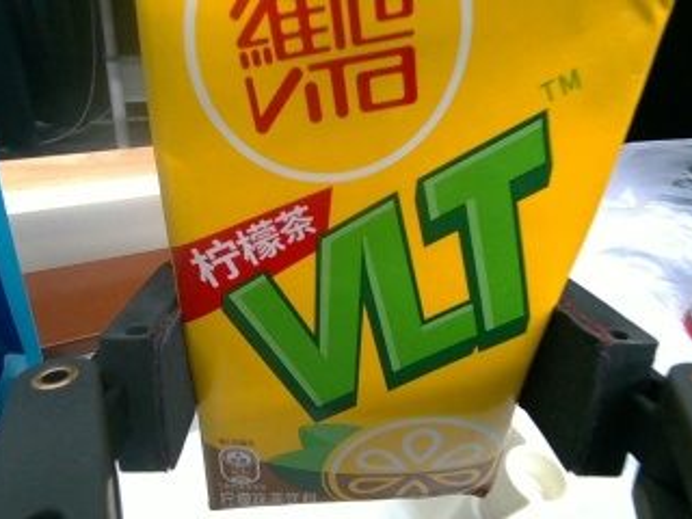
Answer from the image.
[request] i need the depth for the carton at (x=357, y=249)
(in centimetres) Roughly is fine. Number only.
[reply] 7
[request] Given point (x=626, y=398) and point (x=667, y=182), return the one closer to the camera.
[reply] point (x=626, y=398)
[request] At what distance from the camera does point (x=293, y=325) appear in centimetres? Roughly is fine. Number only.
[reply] 7
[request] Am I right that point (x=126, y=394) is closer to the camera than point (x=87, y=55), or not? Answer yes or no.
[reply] Yes
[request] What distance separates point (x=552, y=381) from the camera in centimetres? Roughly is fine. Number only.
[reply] 8
